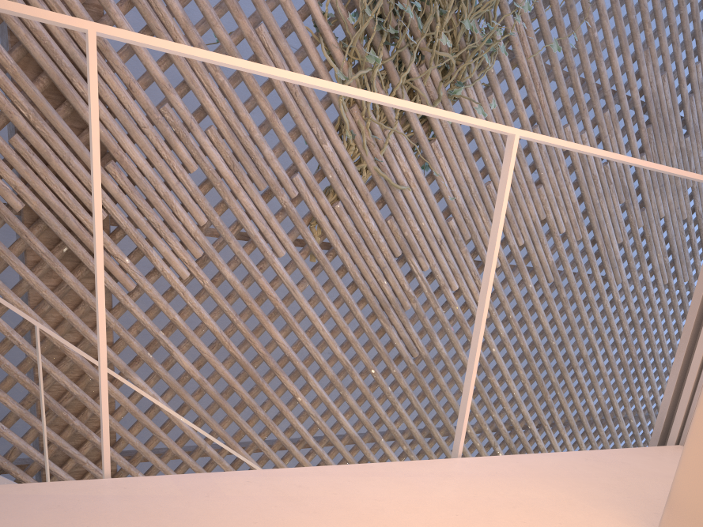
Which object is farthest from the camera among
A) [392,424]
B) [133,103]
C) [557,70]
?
[557,70]

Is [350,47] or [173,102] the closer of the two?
[173,102]

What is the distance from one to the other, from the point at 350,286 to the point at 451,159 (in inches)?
24.4

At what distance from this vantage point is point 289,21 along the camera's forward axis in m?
2.44

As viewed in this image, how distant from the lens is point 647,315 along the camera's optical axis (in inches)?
147

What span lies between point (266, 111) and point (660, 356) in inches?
112

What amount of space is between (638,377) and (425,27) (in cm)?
227

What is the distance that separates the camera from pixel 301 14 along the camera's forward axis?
8.23ft

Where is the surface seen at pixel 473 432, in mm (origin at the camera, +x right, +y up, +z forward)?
(589, -773, 3080)

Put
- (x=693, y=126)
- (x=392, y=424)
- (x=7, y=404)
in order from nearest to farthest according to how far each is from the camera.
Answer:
1. (x=7, y=404)
2. (x=392, y=424)
3. (x=693, y=126)

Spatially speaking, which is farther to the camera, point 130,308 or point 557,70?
point 557,70

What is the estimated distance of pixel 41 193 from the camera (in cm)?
202

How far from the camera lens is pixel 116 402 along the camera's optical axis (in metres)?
3.60

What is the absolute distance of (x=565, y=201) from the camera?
324 cm

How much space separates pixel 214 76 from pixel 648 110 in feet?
7.08

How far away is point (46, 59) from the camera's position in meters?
2.02

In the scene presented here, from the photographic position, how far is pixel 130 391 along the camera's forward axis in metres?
3.63

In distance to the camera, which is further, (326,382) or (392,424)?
(326,382)

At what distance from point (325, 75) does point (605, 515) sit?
1931 mm

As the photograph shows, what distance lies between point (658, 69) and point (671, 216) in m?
0.70

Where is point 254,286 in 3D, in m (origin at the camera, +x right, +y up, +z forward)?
(-0.56, -0.13, 3.94)

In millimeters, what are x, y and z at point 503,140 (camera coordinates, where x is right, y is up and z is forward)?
(613, 458, 2992)

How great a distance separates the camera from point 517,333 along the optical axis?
317 cm
